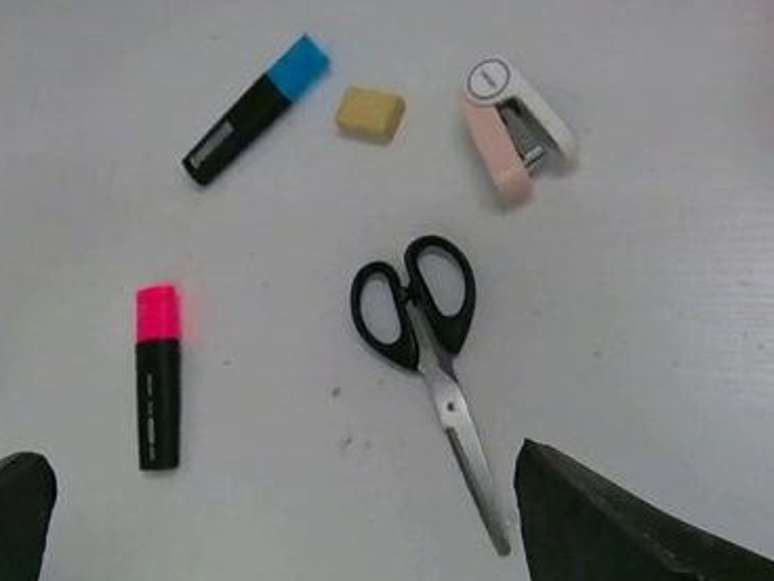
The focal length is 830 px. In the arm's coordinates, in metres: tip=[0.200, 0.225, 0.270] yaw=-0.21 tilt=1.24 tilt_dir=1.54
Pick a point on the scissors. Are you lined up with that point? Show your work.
Scissors: pixel (430, 337)
Spot straight below the gripper: (567, 566)
Error right in the picture ~ -0.052 m
Error up in the picture ~ 0.111 m
Picture right, in the arm's axes = (cos(yaw), sin(yaw)) = (cos(-0.21), sin(-0.21)) = (0.978, -0.208)
Picture up, in the arm's axes = (-sin(yaw), cos(yaw)) = (0.208, 0.978)
Move = error right * picture right + error up * picture up = -0.052 * (0.978, -0.208) + 0.111 * (0.208, 0.978) = (-0.028, 0.119) m
New position = tip + move = (0.200, 0.225) + (-0.028, 0.119) = (0.172, 0.344) m
Distance to move = sqrt((-0.028)**2 + 0.119**2) = 0.122 m
Lined up (within 0.02 m)? 0.122 >= 0.02, so no
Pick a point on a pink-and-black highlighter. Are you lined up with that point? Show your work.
Pink-and-black highlighter: pixel (160, 302)
Spot straight below the gripper: (567, 566)
Error right in the picture ~ -0.206 m
Error up in the picture ~ 0.155 m
Picture right, in the arm's axes = (cos(yaw), sin(yaw)) = (cos(-0.21), sin(-0.21)) = (0.978, -0.208)
Picture up, in the arm's axes = (-sin(yaw), cos(yaw)) = (0.208, 0.978)
Move = error right * picture right + error up * picture up = -0.206 * (0.978, -0.208) + 0.155 * (0.208, 0.978) = (-0.169, 0.194) m
New position = tip + move = (0.200, 0.225) + (-0.169, 0.194) = (0.031, 0.419) m
Distance to move = sqrt((-0.169)**2 + 0.194**2) = 0.257 m
Lined up (within 0.02 m)? 0.257 >= 0.02, so no
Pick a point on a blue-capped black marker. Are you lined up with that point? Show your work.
Blue-capped black marker: pixel (303, 64)
Spot straight below the gripper: (567, 566)
Error right in the picture ~ -0.111 m
Error up in the picture ~ 0.279 m
Picture right, in the arm's axes = (cos(yaw), sin(yaw)) = (cos(-0.21), sin(-0.21)) = (0.978, -0.208)
Picture up, in the arm's axes = (-sin(yaw), cos(yaw)) = (0.208, 0.978)
Move = error right * picture right + error up * picture up = -0.111 * (0.978, -0.208) + 0.279 * (0.208, 0.978) = (-0.051, 0.296) m
New position = tip + move = (0.200, 0.225) + (-0.051, 0.296) = (0.149, 0.521) m
Distance to move = sqrt((-0.051)**2 + 0.296**2) = 0.300 m
Lined up (within 0.02 m)? 0.300 >= 0.02, so no
